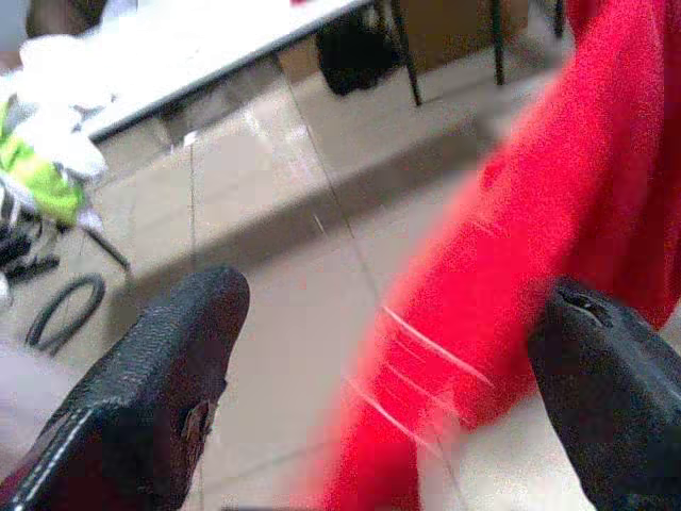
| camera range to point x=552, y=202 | 87 mm |
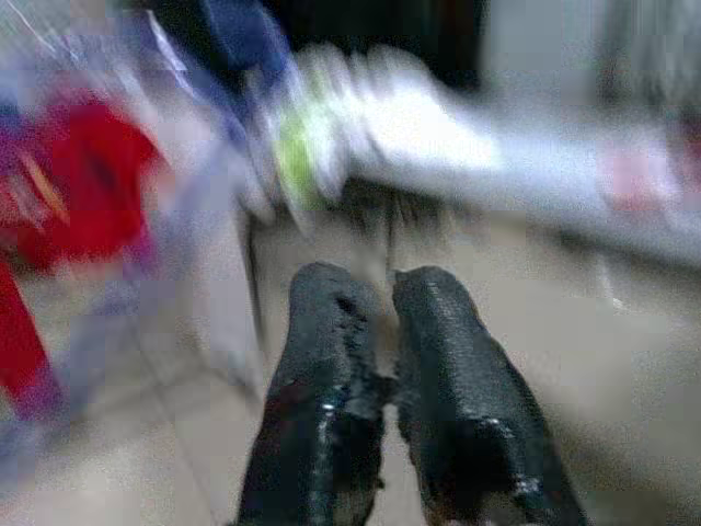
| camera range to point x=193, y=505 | 879 mm |
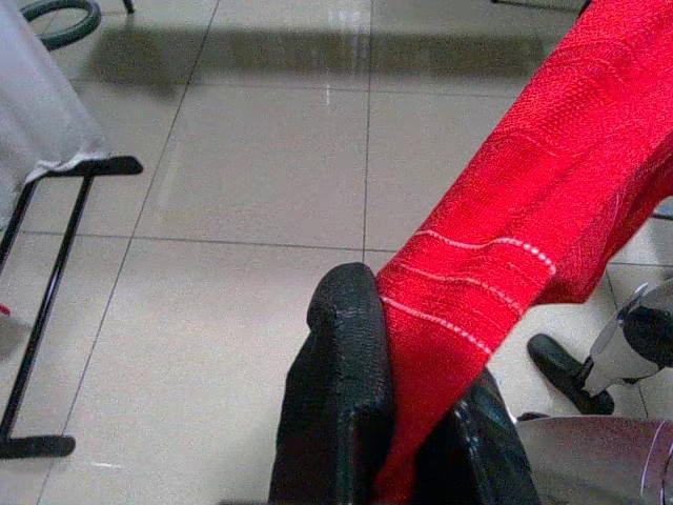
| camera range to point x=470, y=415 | 58 mm |
